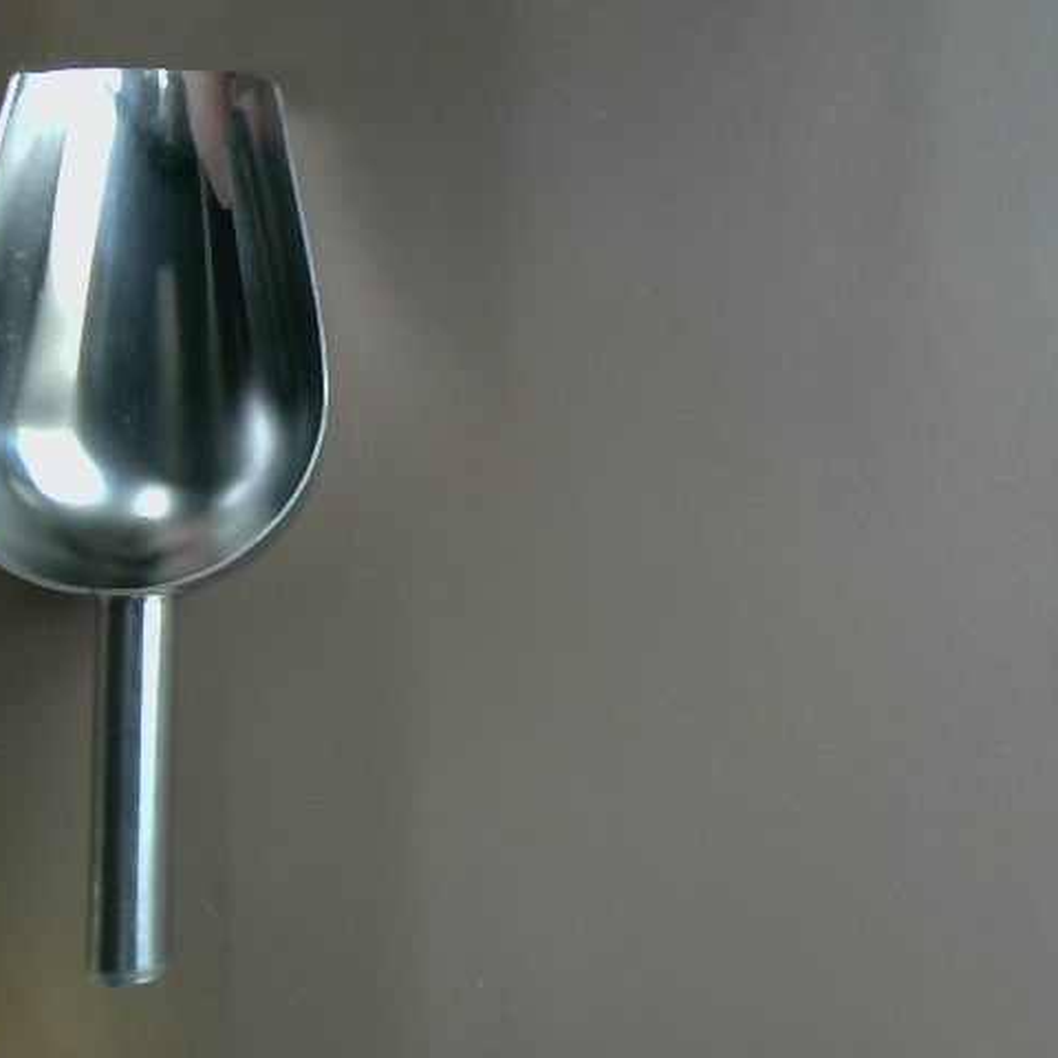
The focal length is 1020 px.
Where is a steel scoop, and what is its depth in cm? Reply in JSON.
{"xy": [135, 380], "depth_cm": 27.3}
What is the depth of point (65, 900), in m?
0.300
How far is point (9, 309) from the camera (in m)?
0.264
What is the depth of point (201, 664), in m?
0.299
